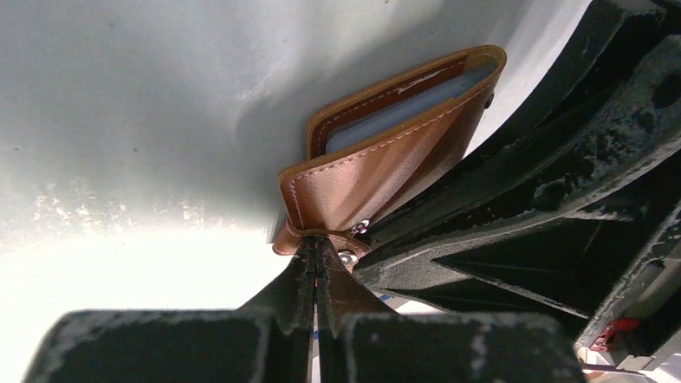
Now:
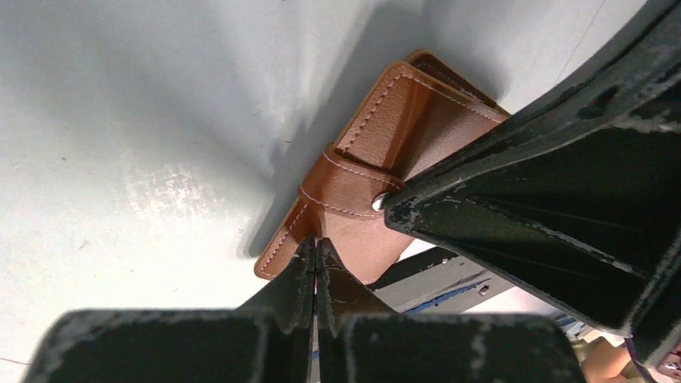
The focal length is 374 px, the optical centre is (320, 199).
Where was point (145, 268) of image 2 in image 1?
[169, 272]
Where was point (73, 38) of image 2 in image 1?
[195, 16]
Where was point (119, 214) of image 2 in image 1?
[166, 213]
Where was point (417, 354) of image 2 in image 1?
on the gripper
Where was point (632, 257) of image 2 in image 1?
moved
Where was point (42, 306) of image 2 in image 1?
[49, 320]
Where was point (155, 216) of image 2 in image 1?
[199, 215]
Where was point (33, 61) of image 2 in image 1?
[146, 37]
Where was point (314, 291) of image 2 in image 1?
on the gripper
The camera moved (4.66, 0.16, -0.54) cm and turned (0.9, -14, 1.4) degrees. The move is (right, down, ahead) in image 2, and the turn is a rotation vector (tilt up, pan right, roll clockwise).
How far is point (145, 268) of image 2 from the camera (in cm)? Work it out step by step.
In image 1: (169, 272)
Lens distortion: small
With the camera's turn undone = (169, 272) rotated by (-0.9, 14, -1.4) degrees = (269, 276)
Shift in x = 269 - 145 = 124 px
Pixels from centre = 269 - 320 = -51 px
Depth = (focal length * move right - pixels from centre * move ahead) / shift = (374 * 4.66 - (-51) * (-0.54)) / 124 = (1742.84 - 27.54) / 124 = 1715.3 / 124 = 13.8 cm
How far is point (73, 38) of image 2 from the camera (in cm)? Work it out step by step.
In image 1: (195, 16)
Lens distortion: small
With the camera's turn undone = (195, 16) rotated by (-0.9, 14, -1.4) degrees = (287, 34)
Shift in x = 287 - 73 = 214 px
Pixels from centre = 287 - 320 = -33 px
Depth = (focal length * move right - pixels from centre * move ahead) / shift = (374 * 4.66 - (-33) * (-0.54)) / 214 = (1742.84 - 17.82) / 214 = 1725.02 / 214 = 8.1 cm
